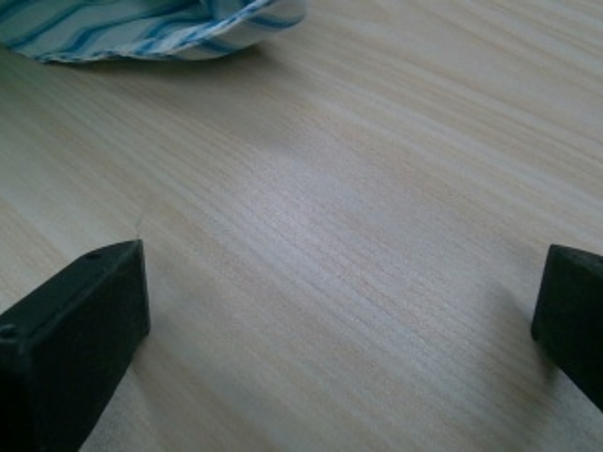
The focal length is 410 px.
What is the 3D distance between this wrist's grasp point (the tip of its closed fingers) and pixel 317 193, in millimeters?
16

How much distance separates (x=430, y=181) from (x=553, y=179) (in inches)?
1.41

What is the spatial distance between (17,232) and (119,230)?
2.8 centimetres

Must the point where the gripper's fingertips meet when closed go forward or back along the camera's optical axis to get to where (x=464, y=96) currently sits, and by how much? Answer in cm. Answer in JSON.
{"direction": "forward", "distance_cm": 2.0}

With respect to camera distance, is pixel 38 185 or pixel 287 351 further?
pixel 38 185

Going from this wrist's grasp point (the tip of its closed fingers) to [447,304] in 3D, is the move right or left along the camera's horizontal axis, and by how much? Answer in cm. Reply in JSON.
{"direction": "right", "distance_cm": 2.8}

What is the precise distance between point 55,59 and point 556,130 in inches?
6.50

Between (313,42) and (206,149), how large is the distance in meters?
0.057

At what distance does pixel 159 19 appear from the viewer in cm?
14.3

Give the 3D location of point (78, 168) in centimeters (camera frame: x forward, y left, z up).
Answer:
(11.9, 6.6, 1.7)

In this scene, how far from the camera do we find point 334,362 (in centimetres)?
9.5

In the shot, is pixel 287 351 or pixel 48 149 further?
pixel 48 149

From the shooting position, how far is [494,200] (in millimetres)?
115

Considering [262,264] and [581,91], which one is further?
[581,91]

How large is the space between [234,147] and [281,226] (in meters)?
0.030

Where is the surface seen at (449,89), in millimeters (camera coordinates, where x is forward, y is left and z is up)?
(134, -48, 45)

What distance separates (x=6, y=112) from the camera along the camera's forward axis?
0.424 feet

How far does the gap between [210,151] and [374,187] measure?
0.162ft

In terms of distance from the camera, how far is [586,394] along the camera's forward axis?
73mm

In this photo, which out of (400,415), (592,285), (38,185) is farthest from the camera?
(38,185)

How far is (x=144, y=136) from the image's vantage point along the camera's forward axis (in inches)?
4.91

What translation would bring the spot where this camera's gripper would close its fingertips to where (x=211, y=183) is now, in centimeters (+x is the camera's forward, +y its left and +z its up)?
(0.5, 3.4, 1.9)

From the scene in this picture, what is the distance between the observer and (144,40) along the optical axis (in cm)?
13.7

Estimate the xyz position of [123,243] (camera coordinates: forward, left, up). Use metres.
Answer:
(0.077, 0.034, -0.003)

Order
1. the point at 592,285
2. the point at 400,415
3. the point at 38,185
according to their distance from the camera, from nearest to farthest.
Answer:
the point at 592,285, the point at 400,415, the point at 38,185

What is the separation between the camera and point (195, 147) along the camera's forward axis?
0.123 meters

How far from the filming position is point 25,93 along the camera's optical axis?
5.23 inches
